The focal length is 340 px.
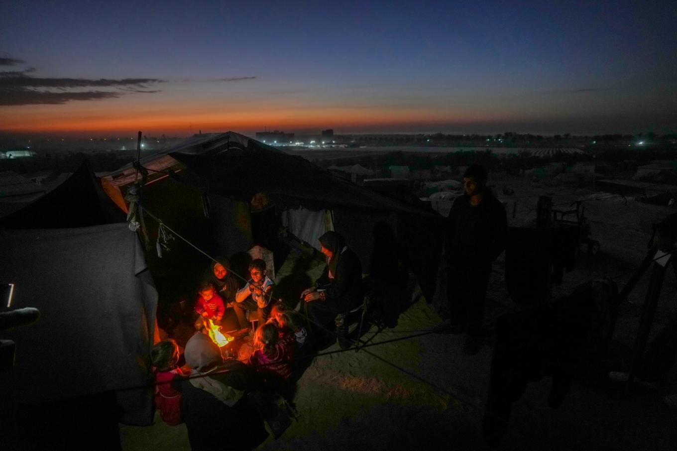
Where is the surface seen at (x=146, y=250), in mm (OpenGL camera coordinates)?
(-2240, -287, -3982)

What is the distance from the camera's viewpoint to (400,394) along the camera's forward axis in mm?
4191

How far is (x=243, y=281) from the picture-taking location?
5770 millimetres

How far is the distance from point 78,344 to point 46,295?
578mm

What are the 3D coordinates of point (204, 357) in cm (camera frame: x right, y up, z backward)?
(-127, -124, -323)

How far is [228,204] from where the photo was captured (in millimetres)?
6793

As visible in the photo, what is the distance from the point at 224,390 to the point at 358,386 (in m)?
1.87

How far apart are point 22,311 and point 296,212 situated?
7.32 meters

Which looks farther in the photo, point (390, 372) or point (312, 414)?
point (390, 372)

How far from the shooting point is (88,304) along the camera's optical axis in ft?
11.3

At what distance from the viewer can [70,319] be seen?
3.41 metres

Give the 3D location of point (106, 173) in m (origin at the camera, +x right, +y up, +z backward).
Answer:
(-4.48, 1.00, -6.61)

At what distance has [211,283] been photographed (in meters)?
4.74

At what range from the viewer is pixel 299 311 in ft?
17.3

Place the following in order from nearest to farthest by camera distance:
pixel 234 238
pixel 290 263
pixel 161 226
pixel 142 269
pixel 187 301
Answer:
pixel 142 269, pixel 161 226, pixel 187 301, pixel 234 238, pixel 290 263

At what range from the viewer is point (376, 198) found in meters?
4.91

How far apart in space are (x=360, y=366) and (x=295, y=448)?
1516 mm

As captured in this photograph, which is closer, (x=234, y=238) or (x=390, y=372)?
(x=390, y=372)

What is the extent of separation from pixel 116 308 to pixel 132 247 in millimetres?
656

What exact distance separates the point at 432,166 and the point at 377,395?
39.5 metres

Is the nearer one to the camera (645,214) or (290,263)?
(290,263)

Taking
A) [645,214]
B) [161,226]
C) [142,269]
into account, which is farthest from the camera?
[645,214]

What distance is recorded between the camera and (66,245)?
10.9ft
